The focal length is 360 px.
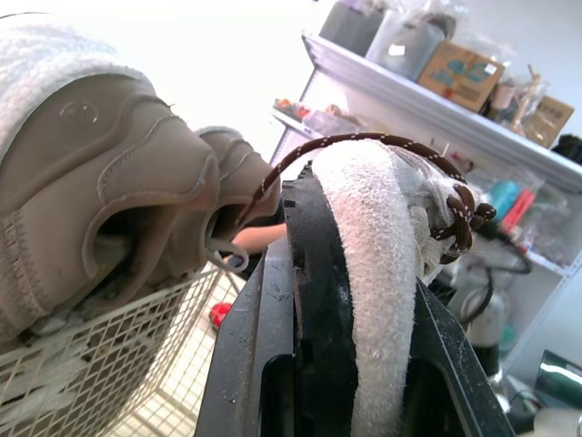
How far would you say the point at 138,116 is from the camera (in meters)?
0.16

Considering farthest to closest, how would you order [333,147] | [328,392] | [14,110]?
[14,110] > [333,147] > [328,392]

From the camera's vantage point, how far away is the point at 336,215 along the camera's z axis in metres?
0.07

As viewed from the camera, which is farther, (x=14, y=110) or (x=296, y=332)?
(x=14, y=110)

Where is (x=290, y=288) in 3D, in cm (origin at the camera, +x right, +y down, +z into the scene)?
(-0.1, 1.4, 6.9)

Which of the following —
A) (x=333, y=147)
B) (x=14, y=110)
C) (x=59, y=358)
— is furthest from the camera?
(x=59, y=358)

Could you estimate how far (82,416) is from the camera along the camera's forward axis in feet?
0.82

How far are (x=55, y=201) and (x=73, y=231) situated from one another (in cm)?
1.4

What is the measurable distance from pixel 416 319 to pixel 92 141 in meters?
0.14

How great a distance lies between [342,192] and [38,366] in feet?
0.63

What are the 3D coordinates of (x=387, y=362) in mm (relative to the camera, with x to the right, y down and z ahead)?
(15, 23, 57)

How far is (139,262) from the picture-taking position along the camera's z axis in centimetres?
18.8

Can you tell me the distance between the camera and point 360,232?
0.06 metres

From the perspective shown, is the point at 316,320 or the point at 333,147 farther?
the point at 333,147

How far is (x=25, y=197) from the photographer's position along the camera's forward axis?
14.0cm

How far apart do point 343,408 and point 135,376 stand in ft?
0.98

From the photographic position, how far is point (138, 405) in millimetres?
373

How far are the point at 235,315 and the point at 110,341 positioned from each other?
0.20 meters

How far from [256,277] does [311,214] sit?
1.8 centimetres

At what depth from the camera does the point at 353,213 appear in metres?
0.07

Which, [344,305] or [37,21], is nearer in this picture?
[344,305]

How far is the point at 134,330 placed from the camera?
25.1 cm

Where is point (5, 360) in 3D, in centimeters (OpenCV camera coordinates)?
(-12.3, 6.1, 15.1)
